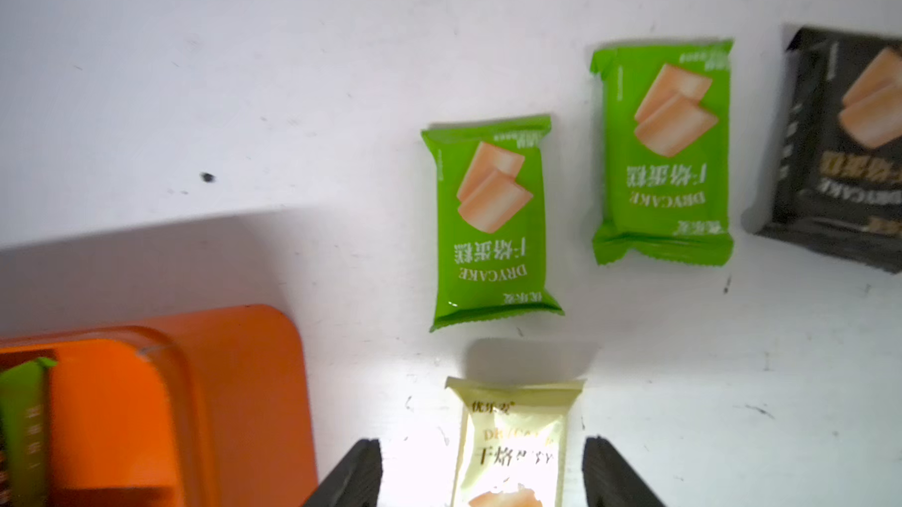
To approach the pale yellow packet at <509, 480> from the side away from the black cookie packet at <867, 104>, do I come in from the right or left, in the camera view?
left
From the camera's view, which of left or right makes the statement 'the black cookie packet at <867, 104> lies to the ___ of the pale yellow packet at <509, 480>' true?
right
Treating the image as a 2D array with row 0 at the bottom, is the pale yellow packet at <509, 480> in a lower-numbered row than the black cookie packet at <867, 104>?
yes
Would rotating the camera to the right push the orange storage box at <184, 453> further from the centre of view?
yes
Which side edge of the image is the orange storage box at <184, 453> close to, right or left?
left
